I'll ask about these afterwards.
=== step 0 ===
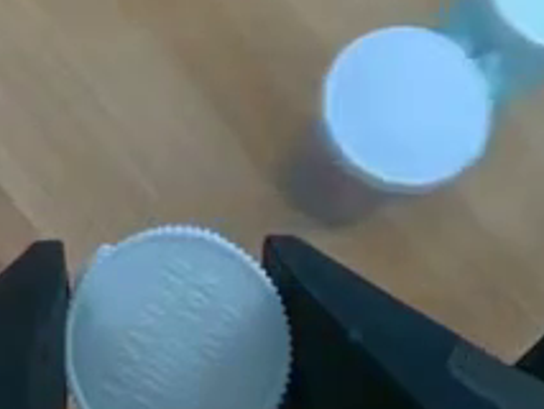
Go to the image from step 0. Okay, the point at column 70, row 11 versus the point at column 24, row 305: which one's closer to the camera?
the point at column 24, row 305
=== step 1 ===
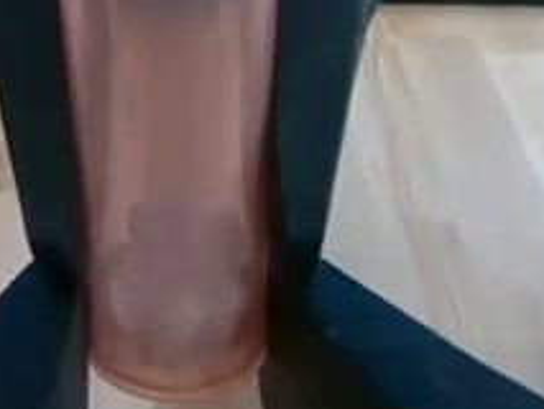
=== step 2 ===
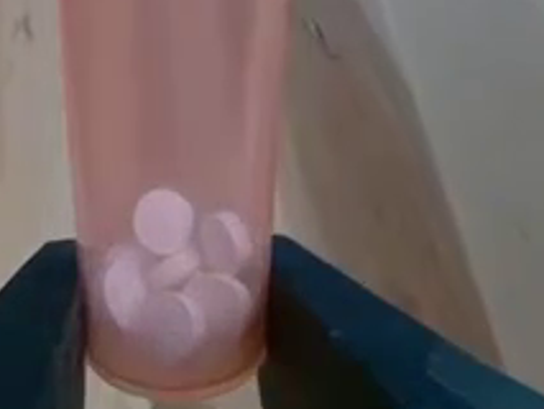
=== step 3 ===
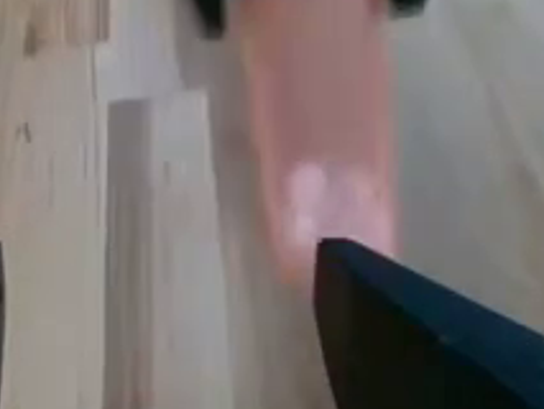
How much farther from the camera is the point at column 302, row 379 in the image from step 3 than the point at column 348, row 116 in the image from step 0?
14.6cm
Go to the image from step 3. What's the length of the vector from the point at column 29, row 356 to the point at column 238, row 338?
7.6cm
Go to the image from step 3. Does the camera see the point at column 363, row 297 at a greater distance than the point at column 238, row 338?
nope
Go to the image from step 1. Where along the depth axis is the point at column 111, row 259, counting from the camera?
9.0cm
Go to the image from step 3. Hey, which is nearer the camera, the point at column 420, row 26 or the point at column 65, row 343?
the point at column 65, row 343
